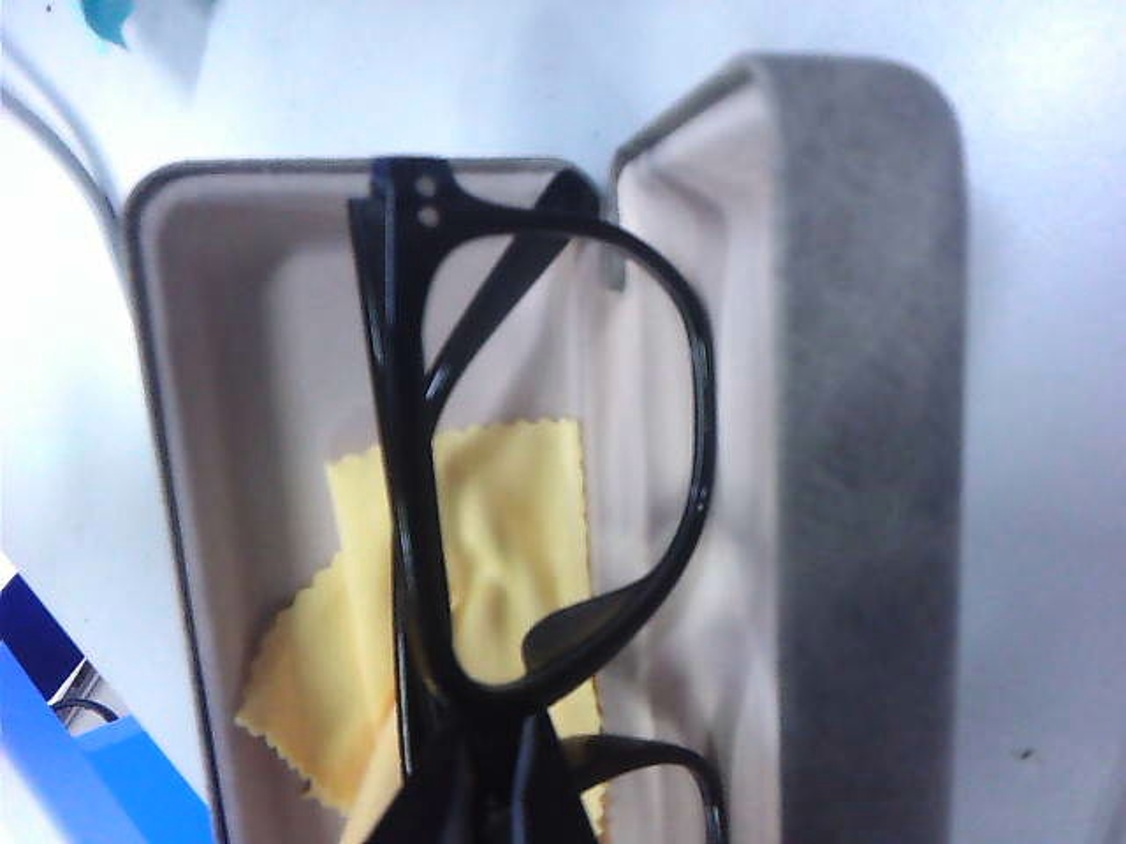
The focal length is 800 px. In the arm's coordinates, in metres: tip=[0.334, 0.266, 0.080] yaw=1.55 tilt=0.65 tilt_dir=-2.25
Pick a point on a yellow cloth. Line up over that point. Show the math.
Yellow cloth: at (319, 695)
Going straight down, the gripper lands at: (634, 625)
Error right in the image ≈ -0.059 m
Error up in the image ≈ -0.024 m
Image right, in the arm's axes = (cos(yaw), sin(yaw)) = (cos(1.55), sin(1.55)) = (0.021, 1.000)
Image up, in the arm's axes = (-sin(yaw), cos(yaw)) = (-1.000, 0.021)
Move = error right · image right + error up · image up = -0.059 · (0.021, 1.000) + (-0.024) · (-1.000, 0.021) = (0.023, -0.060) m
Target = tip + move = (0.334, 0.266) + (0.023, -0.060) = (0.357, 0.206) m
Length of the move = √(0.023² + (-0.060)²) = 0.064 m
Lined up to begin with (within 0.02 m)? 0.064 ≥ 0.02, so no
